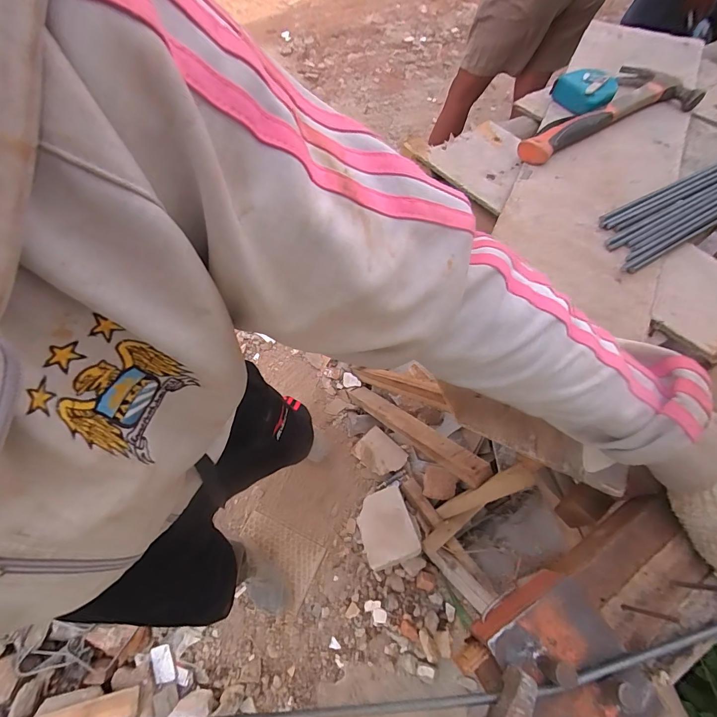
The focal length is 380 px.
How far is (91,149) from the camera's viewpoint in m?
0.11

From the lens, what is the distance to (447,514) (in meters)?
1.10

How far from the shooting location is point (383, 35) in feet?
7.13

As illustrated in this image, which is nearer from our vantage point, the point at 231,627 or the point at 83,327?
the point at 83,327

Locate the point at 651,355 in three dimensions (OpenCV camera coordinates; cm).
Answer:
(23.4, -0.2, 30.1)

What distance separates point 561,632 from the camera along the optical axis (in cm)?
28.9

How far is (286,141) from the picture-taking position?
154mm

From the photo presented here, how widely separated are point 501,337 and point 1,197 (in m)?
0.24

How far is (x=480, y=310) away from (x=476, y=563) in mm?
1140

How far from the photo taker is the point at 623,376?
269 millimetres

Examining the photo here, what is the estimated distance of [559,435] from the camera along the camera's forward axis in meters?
0.36

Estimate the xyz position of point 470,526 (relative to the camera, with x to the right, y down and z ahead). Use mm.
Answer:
(382, 573, 1286)

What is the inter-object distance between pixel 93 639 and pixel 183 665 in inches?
9.54

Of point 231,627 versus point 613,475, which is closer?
point 613,475

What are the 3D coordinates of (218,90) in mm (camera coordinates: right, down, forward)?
(-49, -95, 133)

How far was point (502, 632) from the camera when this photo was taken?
0.29 meters

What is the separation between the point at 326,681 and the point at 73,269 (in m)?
1.28

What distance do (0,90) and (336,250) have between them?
0.382 feet

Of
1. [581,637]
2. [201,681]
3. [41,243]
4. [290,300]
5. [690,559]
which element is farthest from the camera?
[201,681]

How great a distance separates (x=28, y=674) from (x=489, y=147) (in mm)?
1588

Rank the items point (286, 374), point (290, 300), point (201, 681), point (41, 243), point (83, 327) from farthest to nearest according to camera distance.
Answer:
point (286, 374), point (201, 681), point (290, 300), point (83, 327), point (41, 243)

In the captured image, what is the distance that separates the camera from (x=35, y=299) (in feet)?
0.43
